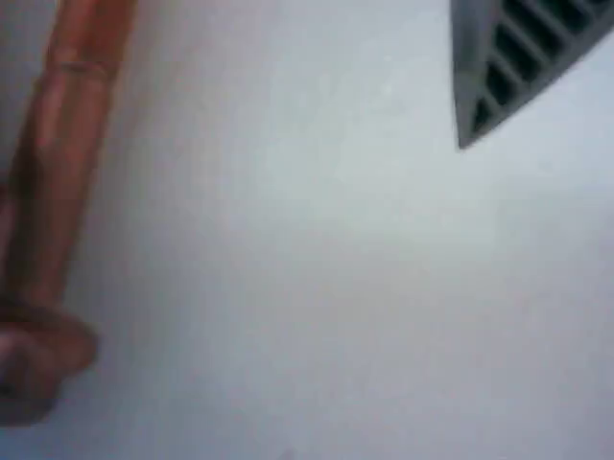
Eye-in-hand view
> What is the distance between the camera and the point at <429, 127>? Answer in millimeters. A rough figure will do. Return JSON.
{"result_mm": 137}
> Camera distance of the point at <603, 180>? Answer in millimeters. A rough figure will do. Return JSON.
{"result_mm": 143}
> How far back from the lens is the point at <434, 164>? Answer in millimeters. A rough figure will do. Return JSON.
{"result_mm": 141}
